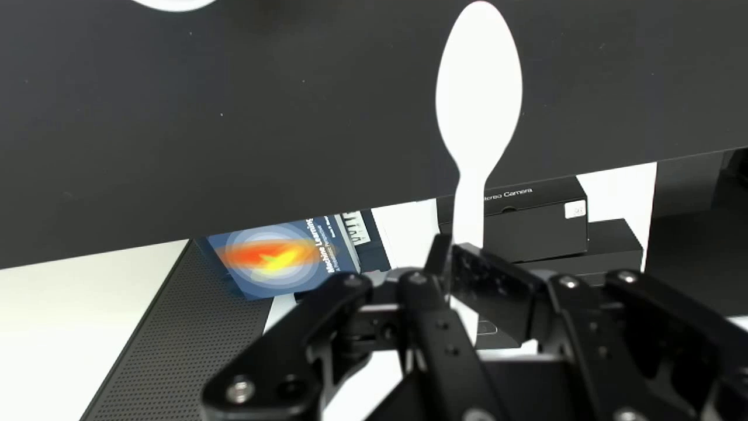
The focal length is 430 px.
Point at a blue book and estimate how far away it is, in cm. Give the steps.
Pixel: (279, 259)
Endpoints: (222, 269), (353, 246)
Size in pixels = sqrt((353 - 222)^2 + (269 - 246)^2) = 133 px
True size ≈ 25.5 cm
Distance from the camera = focal length * true size / size in pixels = 430 * 25.5 / 133 = 82.4 cm
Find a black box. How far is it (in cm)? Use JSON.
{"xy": [536, 211], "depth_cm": 59.5}
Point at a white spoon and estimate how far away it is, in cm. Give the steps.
Pixel: (479, 79)
Endpoints: (437, 118), (514, 129)
Size in pixels = sqrt((514 - 437)^2 + (129 - 118)^2) = 78 px
True size ≈ 3.4 cm
Distance from the camera = focal length * true size / size in pixels = 430 * 3.4 / 78 = 18.7 cm
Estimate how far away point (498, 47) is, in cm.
18.3
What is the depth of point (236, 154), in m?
0.41
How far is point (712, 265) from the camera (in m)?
0.71
